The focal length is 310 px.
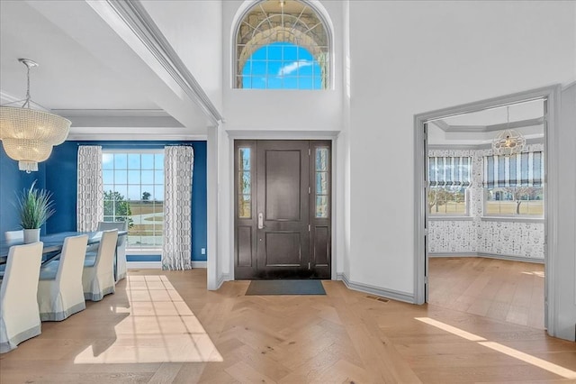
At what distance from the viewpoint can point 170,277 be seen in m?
5.32

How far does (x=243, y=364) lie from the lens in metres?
2.53

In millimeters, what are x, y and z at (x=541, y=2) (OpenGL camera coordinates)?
(2462, 1841, -3021)

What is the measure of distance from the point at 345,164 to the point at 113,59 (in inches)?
135

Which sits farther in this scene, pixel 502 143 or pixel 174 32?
pixel 502 143

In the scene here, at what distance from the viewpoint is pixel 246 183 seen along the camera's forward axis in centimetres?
516

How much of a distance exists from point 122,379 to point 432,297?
3.66m

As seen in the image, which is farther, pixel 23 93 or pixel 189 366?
pixel 23 93

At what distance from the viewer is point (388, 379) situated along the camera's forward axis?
7.56 ft

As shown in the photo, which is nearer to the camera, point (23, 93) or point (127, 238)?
point (23, 93)

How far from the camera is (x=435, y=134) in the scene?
6.61m

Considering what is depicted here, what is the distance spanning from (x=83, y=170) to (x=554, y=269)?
23.4 feet

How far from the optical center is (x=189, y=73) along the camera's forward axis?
311cm

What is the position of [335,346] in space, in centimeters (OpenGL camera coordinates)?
(43, -140, -282)

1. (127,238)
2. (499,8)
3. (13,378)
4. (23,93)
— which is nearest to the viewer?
(13,378)

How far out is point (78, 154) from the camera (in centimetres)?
588

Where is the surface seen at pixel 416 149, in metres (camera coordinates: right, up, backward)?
(1.64, 0.55, -3.97)

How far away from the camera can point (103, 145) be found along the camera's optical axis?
6.02m

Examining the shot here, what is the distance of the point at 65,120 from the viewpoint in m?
3.52

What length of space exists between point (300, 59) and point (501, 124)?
4463 millimetres

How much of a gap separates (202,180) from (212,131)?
63.2 inches

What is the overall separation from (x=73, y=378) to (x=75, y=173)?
4.71 m

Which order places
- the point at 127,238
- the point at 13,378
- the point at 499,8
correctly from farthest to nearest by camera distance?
the point at 127,238, the point at 499,8, the point at 13,378
